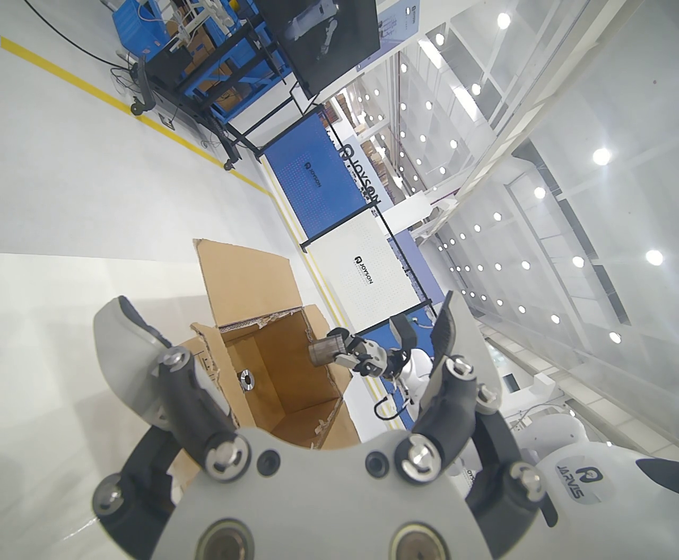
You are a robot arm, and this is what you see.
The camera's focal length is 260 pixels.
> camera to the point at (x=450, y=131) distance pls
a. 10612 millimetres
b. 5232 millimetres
b. 5232 millimetres
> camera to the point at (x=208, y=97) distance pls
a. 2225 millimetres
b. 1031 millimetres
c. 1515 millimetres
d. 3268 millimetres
a. 2225 millimetres
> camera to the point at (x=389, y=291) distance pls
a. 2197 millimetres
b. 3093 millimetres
b. 3093 millimetres
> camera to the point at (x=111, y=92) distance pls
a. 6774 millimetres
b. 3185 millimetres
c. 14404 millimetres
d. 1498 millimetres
d. 1498 millimetres
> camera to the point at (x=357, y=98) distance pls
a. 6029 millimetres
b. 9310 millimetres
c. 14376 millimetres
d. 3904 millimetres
a. 6029 millimetres
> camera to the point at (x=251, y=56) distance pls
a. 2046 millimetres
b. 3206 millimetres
a. 2046 millimetres
